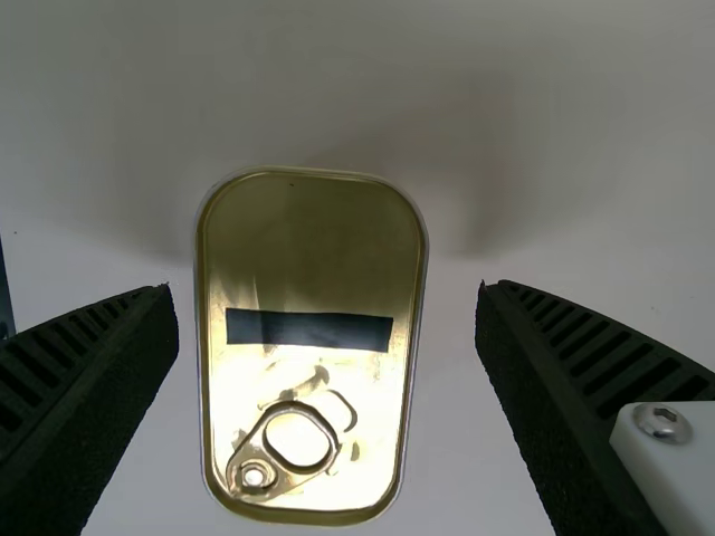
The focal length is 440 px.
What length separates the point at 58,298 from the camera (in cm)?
15.8

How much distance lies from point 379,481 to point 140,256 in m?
0.11

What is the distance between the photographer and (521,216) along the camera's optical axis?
154 mm

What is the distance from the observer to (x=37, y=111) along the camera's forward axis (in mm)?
141

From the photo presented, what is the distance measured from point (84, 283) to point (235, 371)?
7.9cm

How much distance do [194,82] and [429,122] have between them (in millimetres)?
77

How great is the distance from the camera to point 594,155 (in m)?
0.15

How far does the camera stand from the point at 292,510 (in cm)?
12.7

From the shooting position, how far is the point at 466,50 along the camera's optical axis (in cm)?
14.0

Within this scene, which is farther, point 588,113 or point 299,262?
point 588,113

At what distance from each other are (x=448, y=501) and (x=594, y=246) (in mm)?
121

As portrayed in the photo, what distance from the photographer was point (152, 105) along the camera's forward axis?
142mm

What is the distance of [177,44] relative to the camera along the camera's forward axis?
0.450ft

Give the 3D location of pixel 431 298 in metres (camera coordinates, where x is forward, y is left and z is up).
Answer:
(0.161, -0.027, -0.012)

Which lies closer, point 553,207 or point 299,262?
point 299,262

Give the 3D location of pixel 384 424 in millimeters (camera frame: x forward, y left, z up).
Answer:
(122, -7, -44)

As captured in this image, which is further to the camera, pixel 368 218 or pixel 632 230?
pixel 632 230
